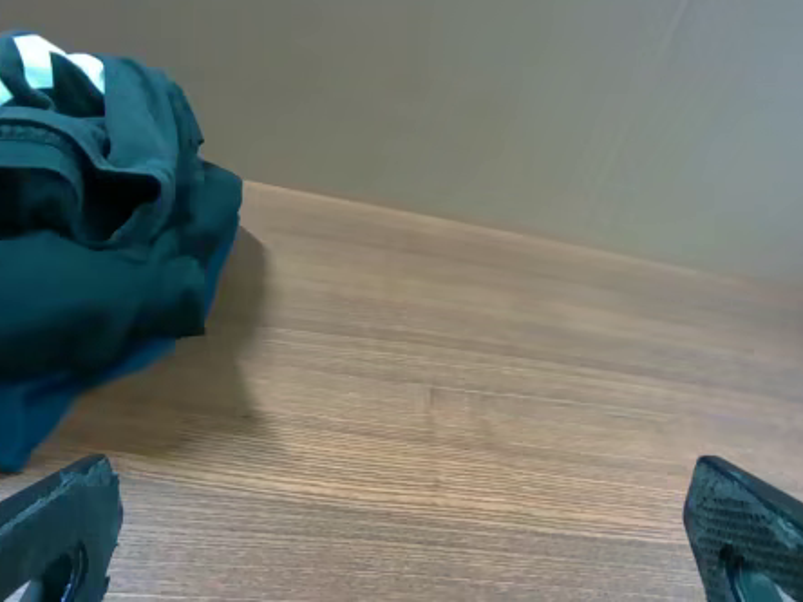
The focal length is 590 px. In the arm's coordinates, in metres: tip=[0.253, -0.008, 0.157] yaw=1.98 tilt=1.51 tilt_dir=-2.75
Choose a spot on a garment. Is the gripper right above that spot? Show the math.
Garment: at (35, 212)
Spot straight below the gripper: below the image
Error right in the image ≈ -0.164 m
Error up in the image ≈ 0.190 m
Image right, in the arm's axes = (cos(yaw), sin(yaw)) = (cos(1.98), sin(1.98)) = (-0.398, 0.917)
Image up, in the arm's axes = (-sin(yaw), cos(yaw)) = (-0.917, -0.398)
Move = error right · image right + error up · image up = -0.164 · (-0.398, 0.917) + 0.190 · (-0.917, -0.398) = (-0.109, -0.226) m
Goal = tip + move = (0.253, -0.008) + (-0.109, -0.226) = (0.144, -0.234) m
Distance to move = √((-0.109)² + (-0.226)²) = 0.251 m
Lined up (within 0.02 m)? 0.251 ≥ 0.02, so no
